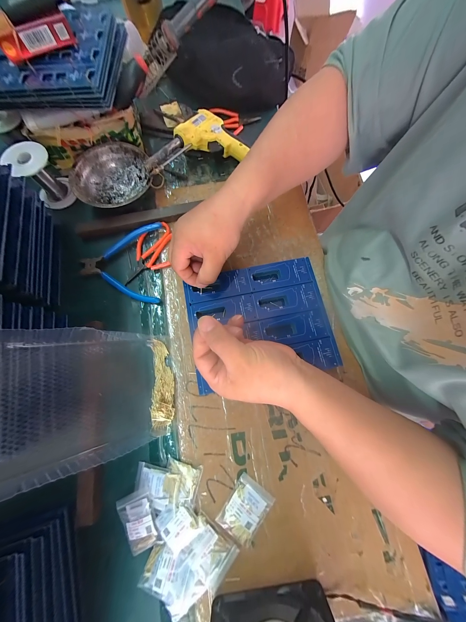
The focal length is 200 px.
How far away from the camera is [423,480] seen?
0.580ft

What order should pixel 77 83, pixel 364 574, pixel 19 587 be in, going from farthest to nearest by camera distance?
pixel 77 83 > pixel 364 574 > pixel 19 587

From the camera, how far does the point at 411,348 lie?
0.694ft

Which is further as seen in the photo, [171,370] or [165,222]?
[165,222]

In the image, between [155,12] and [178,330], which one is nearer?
[178,330]

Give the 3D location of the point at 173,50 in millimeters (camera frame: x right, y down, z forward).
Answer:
(-89, -388, 298)

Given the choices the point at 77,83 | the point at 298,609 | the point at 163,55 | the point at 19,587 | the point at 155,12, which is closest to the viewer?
the point at 19,587

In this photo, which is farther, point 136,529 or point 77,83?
point 77,83

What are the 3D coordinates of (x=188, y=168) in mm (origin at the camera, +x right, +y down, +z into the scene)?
(-83, -265, 372)

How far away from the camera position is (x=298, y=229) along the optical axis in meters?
0.338

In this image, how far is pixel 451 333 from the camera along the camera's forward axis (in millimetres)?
186

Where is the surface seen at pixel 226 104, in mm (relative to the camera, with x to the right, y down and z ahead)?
(-13, -392, 379)

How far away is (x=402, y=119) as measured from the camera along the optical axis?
22.2 cm

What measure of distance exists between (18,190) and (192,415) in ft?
1.276

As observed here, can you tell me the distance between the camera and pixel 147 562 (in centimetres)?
22.5

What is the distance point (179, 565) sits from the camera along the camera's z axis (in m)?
0.220

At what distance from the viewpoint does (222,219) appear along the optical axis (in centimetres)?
23.1

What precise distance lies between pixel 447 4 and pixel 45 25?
16.91 inches

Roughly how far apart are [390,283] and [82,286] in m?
0.431

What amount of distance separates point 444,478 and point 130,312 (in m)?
0.393

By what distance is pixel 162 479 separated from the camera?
0.242 meters

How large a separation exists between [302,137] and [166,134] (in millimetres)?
279

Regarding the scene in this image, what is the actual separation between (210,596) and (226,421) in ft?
0.559
